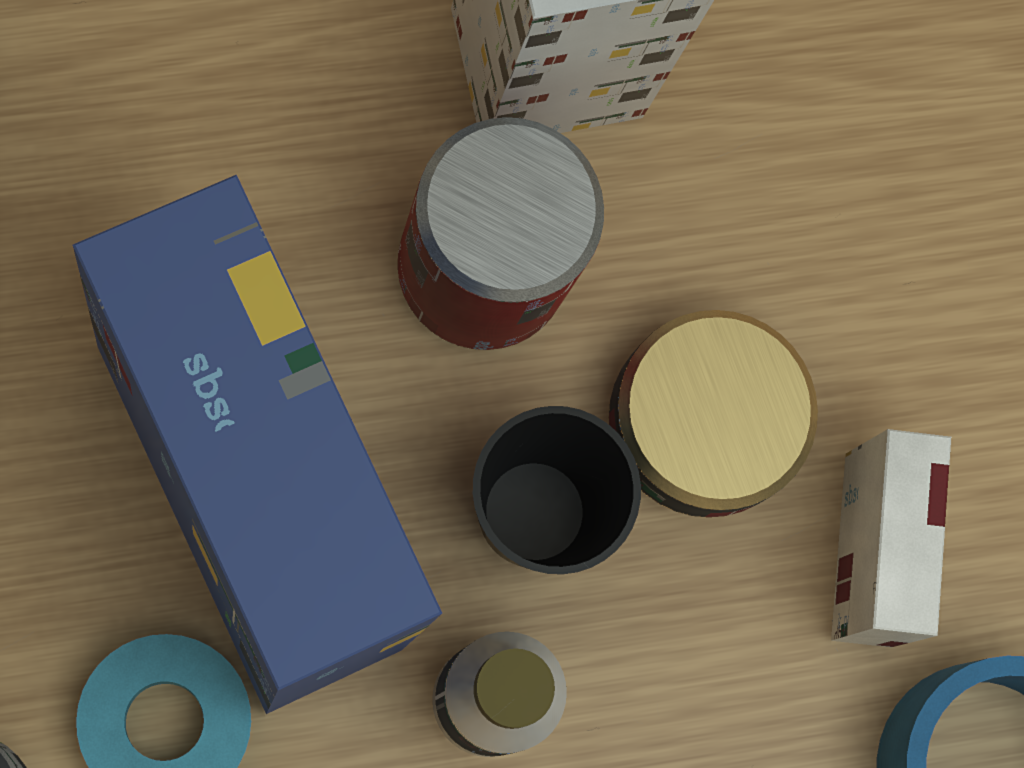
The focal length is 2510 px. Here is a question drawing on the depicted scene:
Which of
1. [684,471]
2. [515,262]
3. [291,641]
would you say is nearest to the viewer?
[291,641]

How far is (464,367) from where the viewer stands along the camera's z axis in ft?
3.526

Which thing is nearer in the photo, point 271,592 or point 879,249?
point 271,592

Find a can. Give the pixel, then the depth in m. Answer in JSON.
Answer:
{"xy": [499, 232], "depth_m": 0.973}

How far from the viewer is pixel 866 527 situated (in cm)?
103.4

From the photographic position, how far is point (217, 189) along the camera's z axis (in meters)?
0.877

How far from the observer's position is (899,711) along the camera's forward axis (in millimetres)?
1058

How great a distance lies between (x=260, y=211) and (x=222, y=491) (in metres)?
0.244

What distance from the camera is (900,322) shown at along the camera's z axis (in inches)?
43.34

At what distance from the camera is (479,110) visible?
1078mm

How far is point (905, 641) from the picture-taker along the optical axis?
1.043 metres

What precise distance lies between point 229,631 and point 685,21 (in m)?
0.309

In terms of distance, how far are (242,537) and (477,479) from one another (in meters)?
0.155

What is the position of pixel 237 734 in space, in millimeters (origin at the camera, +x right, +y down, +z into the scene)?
(-111, 142, 1019)

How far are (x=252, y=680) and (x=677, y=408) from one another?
208 mm

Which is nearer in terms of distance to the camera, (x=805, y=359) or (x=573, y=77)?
(x=573, y=77)

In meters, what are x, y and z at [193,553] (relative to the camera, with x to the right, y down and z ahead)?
(-0.131, 0.070, 1.035)

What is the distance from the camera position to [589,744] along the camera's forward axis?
105.3cm
